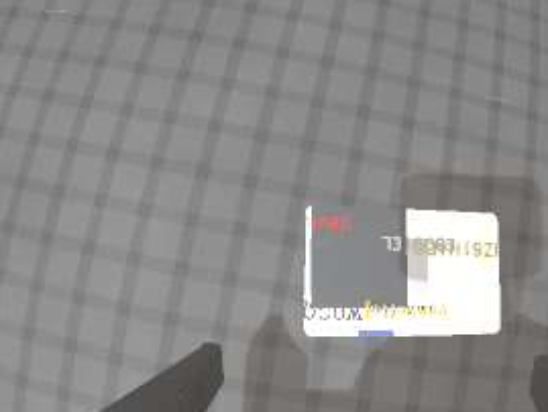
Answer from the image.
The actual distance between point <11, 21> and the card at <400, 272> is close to 228 millimeters.
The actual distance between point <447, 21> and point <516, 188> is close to 91 millimeters.
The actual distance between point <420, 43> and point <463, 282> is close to 115 millimeters.
